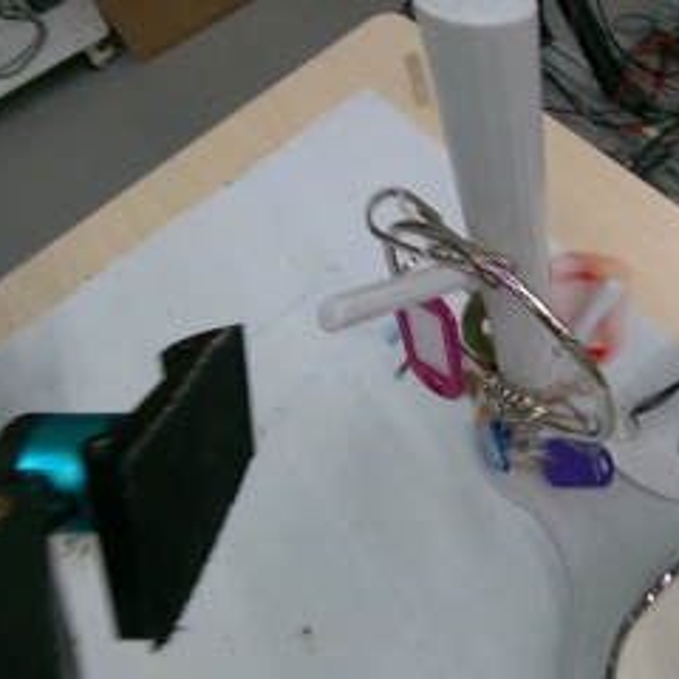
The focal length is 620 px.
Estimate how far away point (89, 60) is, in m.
1.691
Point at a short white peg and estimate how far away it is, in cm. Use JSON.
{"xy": [386, 301], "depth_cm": 13.4}
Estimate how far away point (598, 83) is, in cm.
127.5
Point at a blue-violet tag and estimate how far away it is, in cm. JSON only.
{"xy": [575, 462], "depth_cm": 29.6}
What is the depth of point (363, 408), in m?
0.357
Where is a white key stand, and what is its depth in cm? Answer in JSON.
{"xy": [493, 182], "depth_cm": 12.1}
